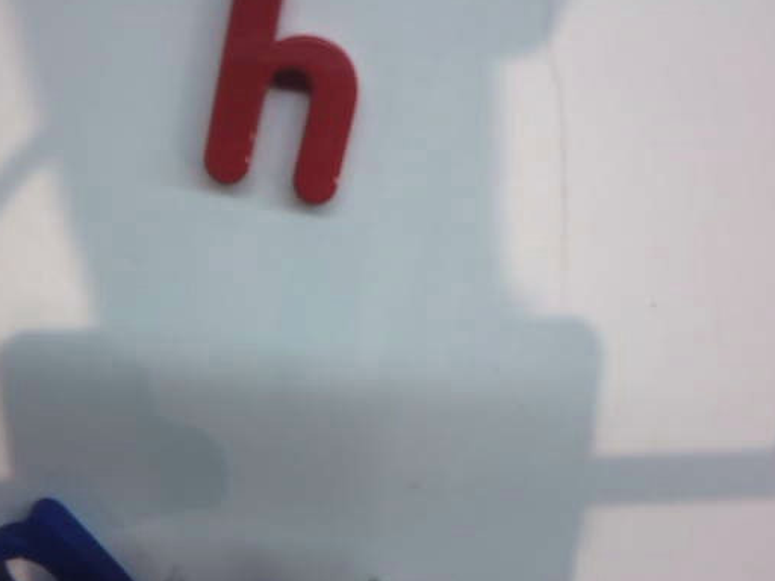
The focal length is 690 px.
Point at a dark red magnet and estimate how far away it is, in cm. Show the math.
Pixel: (315, 65)
Opposite edges: (219, 71), (356, 97)
Apparent span = √((356 − 219)² + (97 − 71)²) = 139 px
Actual span ≈ 2.1 cm
Distance from the camera = focal length × actual span / apparent span = 690 × 2.1 / 139 = 10.4 cm
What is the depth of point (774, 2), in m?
0.109
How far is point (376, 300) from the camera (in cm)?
11.9
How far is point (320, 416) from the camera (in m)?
0.124
